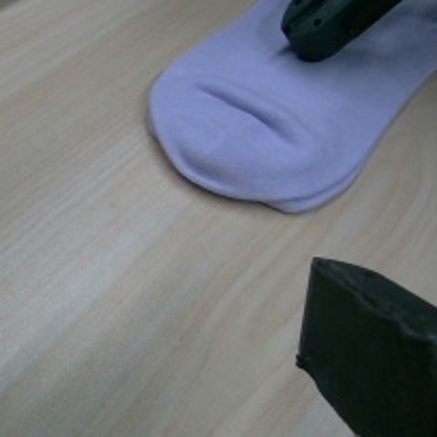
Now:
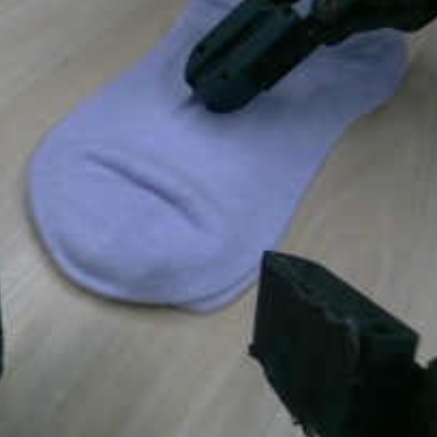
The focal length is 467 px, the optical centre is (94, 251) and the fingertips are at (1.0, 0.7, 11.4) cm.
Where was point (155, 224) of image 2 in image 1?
[255, 138]
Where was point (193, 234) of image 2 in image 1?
[288, 148]
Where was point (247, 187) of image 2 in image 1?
[334, 119]
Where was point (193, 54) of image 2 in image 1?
[290, 8]
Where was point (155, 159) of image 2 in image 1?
[255, 90]
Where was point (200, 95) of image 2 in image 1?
[293, 44]
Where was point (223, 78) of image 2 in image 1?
[316, 23]
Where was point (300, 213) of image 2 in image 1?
[382, 142]
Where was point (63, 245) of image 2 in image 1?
[180, 150]
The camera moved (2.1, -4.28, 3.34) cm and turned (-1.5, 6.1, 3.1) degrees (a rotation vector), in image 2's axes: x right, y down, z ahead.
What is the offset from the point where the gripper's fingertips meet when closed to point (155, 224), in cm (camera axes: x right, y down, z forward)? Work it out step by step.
Match in image 1: (255, 138)
Lens distortion: small
With the camera's turn undone = (255, 138) rotated by (1.5, -6.1, -3.1) degrees = (196, 121)
Parallax in y = 121 - 224 = -103 px
Pixels from centre = 121 - 251 = -130 px
Depth = (focal length · move down - pixels from centre · move ahead) / parallax = (467 · (-4.28) - (-130) · 3.34) / (-103) = (-1998.76 - (-434.2)) / (-103) = -1564.56 / (-103) = 15.2 cm
Right of the camera = (x - centre x) · depth / focal length = (155 - 94) · 15.2 / 467 = 2.0 cm
Down from the camera = (y - centre y) · depth / focal length = (224 - 251) · 15.2 / 467 = -0.9 cm
From the fingertips = (right, down, depth) - fingertips = (2.0, -0.9, 15.2) - (1.0, 0.7, 11.4) = (1.0, -1.6, 3.8) cm
Is that point where the fingertips would close? no
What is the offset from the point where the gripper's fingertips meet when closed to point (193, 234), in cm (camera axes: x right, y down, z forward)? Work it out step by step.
Match in image 1: (288, 148)
Lens distortion: small
With the camera's turn undone = (288, 148) rotated by (1.5, -6.1, -3.1) degrees = (227, 130)
Parallax in y = 130 - 234 = -104 px
Pixels from centre = 130 - 251 = -121 px
Depth = (focal length · move down - pixels from centre · move ahead) / parallax = (467 · (-4.28) - (-121) · 3.34) / (-104) = (-1998.76 - (-404.14)) / (-104) = -1594.62 / (-104) = 15.3 cm
Right of the camera = (x - centre x) · depth / focal length = (193 - 94) · 15.3 / 467 = 3.2 cm
Down from the camera = (y - centre y) · depth / focal length = (234 - 251) · 15.3 / 467 = -0.6 cm
From the fingertips = (right, down, depth) - fingertips = (3.2, -0.6, 15.3) - (1.0, 0.7, 11.4) = (2.2, -1.3, 3.9) cm
Is that point where the fingertips would close? no
